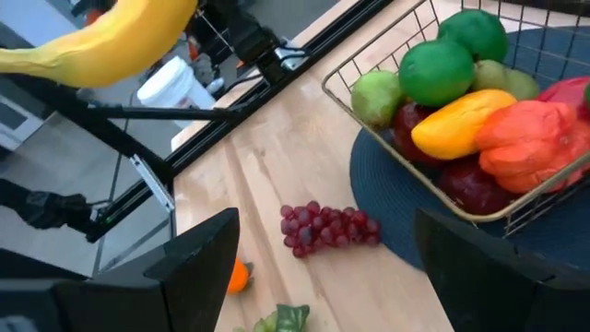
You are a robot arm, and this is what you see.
For a two-finger grasp, how wide is the green fruit at (437, 72)? A rough figure will do. Approximately 73 mm.
